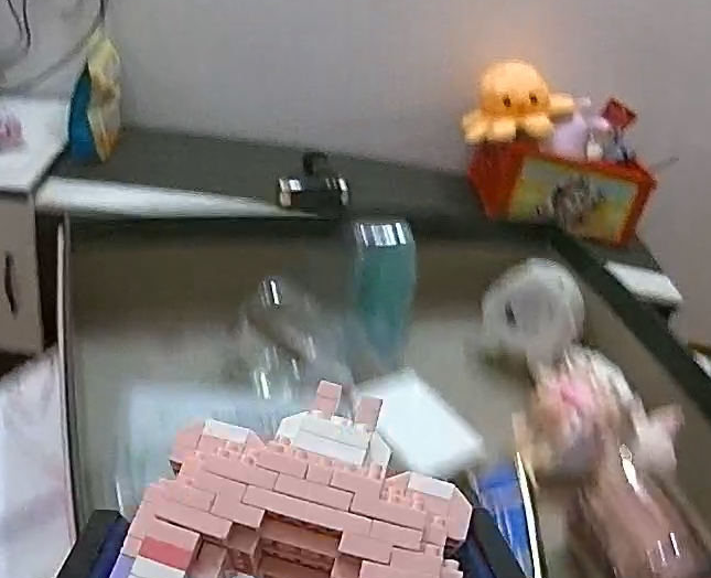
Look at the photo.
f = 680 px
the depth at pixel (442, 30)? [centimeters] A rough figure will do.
I'd say 128 centimeters.
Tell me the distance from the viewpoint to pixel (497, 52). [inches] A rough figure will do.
Around 52 inches.
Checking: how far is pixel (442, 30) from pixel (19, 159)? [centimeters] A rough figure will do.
Somewhere around 83 centimeters.
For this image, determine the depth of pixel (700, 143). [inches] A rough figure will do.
I'd say 57 inches.
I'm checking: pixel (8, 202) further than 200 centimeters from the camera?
No
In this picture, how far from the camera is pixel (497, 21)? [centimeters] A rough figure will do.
128 centimeters from the camera.
